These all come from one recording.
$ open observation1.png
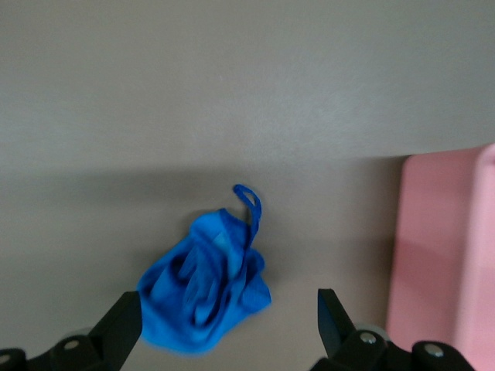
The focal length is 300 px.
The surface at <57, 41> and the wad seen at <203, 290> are 242 mm apart.
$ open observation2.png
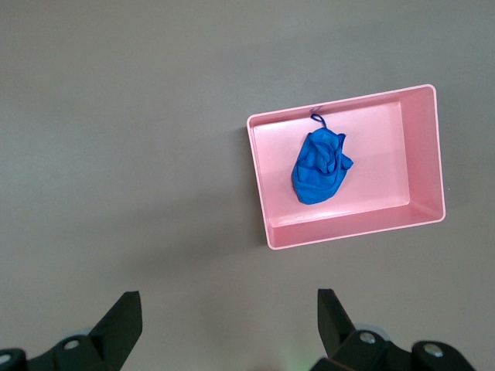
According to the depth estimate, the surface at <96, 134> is 608 mm from the camera.
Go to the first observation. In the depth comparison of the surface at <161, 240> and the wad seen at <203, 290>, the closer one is the wad seen at <203, 290>.
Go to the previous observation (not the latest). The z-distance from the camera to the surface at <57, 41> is 252 mm.
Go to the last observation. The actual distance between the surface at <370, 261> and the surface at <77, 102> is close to 697 mm.
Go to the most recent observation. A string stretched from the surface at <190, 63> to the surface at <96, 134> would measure 241 mm.
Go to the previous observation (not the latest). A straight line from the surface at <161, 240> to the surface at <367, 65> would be 242 mm long.
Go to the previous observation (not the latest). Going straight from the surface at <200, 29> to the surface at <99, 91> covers 102 mm.
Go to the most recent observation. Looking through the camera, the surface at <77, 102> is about 598 mm away.
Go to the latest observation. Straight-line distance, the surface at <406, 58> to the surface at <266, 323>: 628 mm.
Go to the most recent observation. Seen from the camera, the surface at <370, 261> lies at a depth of 648 mm.
